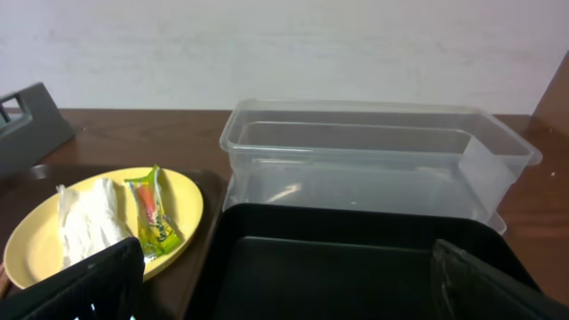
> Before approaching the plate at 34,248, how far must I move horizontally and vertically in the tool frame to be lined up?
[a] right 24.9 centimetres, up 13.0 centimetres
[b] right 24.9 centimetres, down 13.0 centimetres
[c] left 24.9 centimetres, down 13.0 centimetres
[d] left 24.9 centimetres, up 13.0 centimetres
[c]
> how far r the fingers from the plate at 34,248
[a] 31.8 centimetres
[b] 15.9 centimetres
[a]
